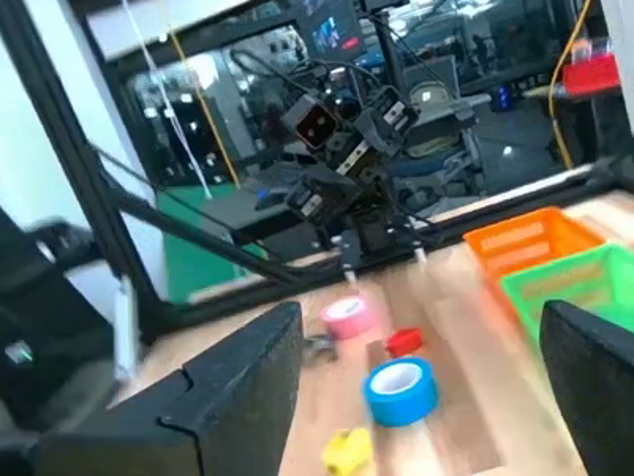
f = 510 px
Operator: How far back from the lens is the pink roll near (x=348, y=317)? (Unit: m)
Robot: ~0.582 meters
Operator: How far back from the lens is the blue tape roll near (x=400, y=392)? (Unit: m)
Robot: ~0.407 meters
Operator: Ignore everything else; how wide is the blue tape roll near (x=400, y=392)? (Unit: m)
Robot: ~0.056 meters
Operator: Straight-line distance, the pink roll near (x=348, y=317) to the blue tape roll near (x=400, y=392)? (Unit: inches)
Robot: ~7.3 inches
